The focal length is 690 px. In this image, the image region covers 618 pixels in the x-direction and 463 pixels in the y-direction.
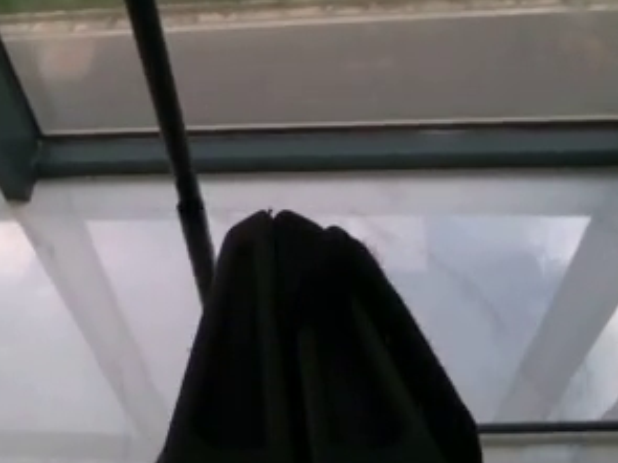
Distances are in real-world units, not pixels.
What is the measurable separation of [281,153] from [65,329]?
0.531 metres

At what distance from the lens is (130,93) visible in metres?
1.287

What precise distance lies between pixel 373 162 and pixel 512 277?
335mm

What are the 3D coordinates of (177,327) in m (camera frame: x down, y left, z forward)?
(0.168, 0.231, 1.184)

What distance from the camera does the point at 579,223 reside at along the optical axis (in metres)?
1.349

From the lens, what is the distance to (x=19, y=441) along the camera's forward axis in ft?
3.477

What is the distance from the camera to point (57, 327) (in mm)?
1170

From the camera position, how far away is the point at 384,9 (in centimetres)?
121.2

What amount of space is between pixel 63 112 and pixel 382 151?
24.63 inches

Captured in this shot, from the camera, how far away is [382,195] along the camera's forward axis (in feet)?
4.496

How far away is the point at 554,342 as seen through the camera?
1221 mm

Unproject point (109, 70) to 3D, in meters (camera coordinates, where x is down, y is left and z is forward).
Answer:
(-0.298, 0.365, 1.237)

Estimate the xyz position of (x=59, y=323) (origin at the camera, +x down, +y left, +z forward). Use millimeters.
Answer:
(163, 443, 1175)

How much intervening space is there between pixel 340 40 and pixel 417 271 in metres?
0.436

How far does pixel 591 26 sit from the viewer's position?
4.226ft

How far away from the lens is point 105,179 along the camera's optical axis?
134.5 centimetres

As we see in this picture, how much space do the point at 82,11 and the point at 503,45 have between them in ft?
2.450

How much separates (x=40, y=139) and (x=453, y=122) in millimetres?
824
